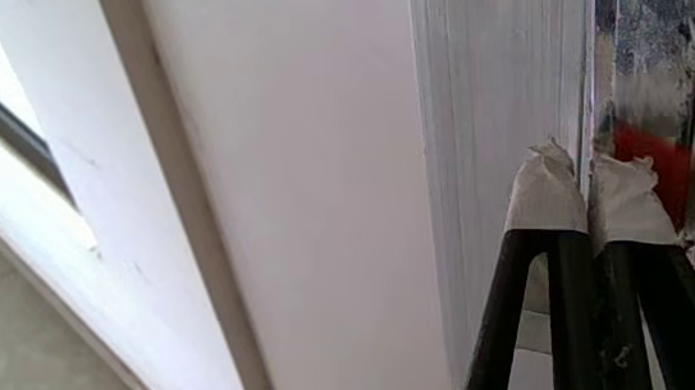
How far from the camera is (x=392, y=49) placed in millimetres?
505

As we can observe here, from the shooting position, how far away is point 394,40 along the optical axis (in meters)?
0.498

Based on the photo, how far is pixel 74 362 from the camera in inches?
78.30

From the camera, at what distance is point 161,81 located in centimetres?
82.3

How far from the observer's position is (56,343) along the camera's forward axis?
80.26 inches

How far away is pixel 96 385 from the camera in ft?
6.321

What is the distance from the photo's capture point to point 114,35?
795mm
